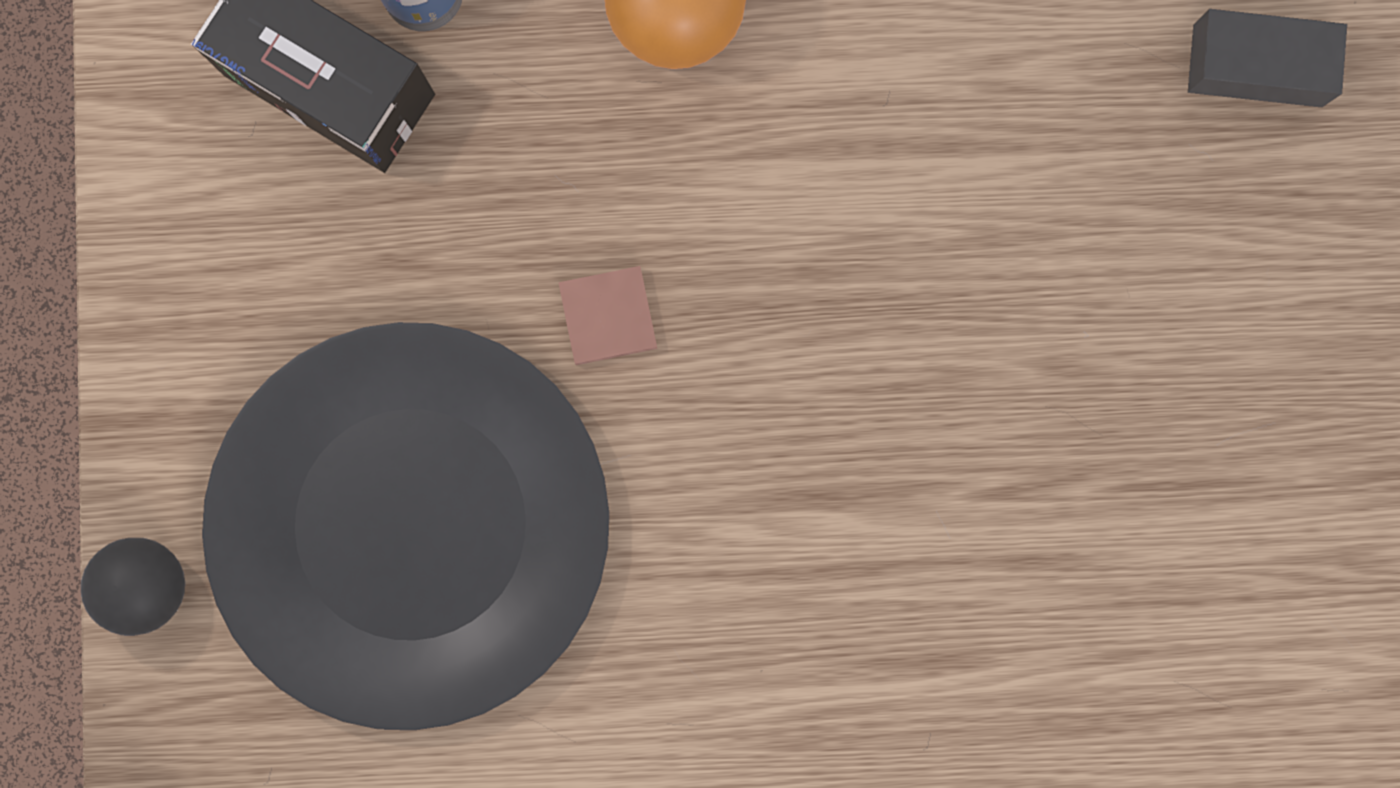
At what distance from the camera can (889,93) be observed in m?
0.93

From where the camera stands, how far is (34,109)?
187.8cm

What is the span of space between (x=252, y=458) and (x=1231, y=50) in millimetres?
632

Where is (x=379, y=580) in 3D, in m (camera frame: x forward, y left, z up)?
(0.896, 0.191, -0.111)

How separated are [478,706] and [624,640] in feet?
0.31

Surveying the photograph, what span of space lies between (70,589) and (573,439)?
1177 millimetres

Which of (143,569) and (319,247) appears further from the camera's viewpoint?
(319,247)

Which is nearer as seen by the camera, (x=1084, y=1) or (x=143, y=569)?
(x=143, y=569)

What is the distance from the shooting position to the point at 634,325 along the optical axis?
2.971 ft

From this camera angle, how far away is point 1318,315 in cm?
91.7

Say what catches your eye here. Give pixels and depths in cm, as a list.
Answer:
- plate (405,526): 89.9 cm
- box (319,72): 86.4 cm

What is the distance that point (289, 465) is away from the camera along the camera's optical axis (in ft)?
2.95

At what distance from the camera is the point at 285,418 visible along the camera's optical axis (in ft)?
2.94

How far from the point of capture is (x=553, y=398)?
0.89 meters

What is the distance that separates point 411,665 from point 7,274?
1.23m

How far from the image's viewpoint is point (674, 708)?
2.934 ft

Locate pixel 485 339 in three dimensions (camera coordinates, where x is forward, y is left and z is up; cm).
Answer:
(89.6, 12.8, 3.2)
